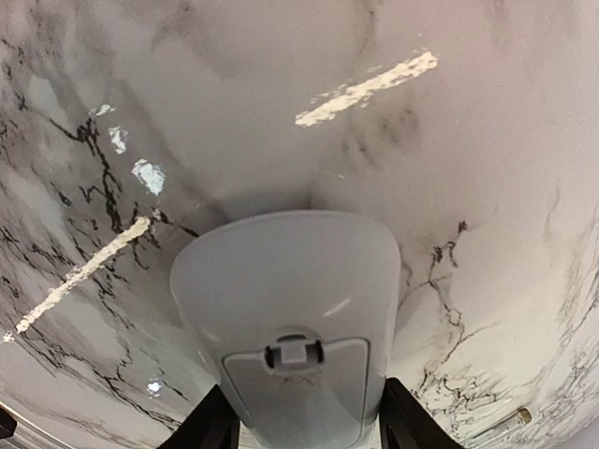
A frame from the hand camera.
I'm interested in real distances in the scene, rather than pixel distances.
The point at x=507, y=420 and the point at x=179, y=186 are 10.2 inches apart.
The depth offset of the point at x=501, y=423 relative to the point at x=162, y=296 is 4.0 inches.
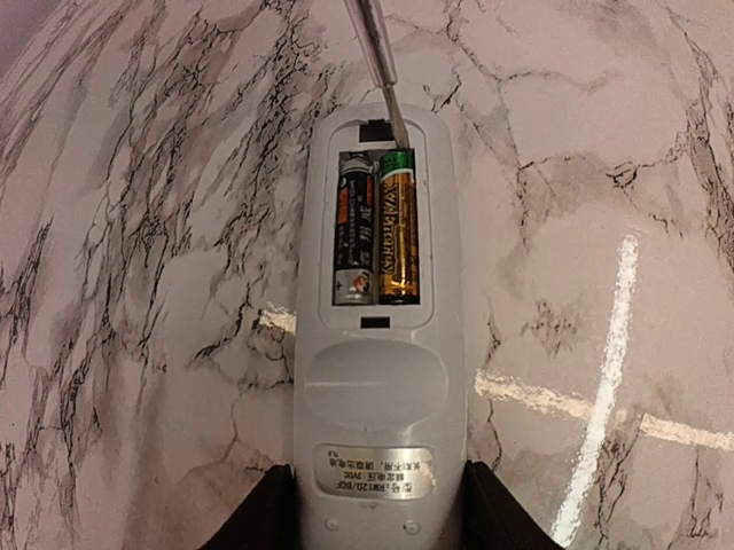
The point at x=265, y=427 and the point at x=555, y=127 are 5.5 inches apart.
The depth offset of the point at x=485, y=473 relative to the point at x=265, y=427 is -1.0 inches.
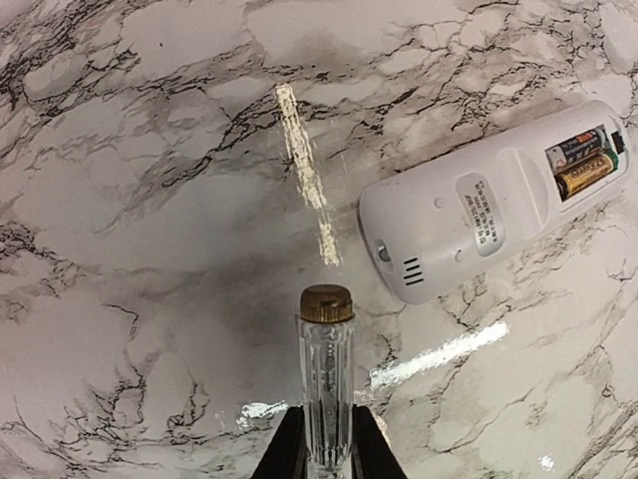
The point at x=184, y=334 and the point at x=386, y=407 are 3.4 inches apart.
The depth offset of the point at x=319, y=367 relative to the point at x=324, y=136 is -1.2 inches.
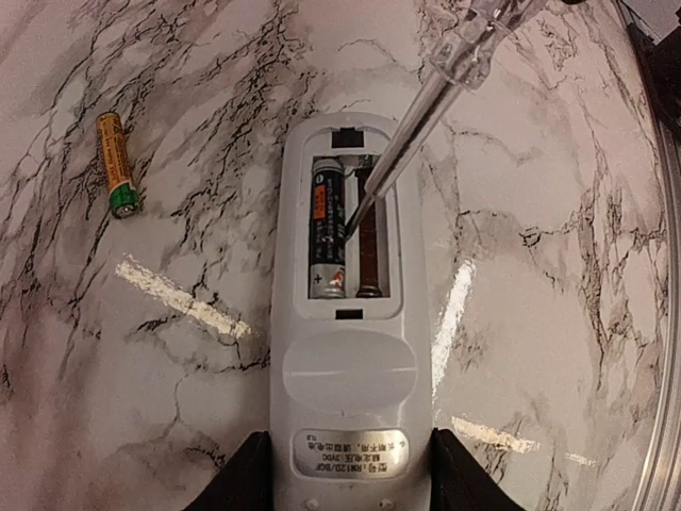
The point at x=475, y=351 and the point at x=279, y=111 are 4.7 inches apart.
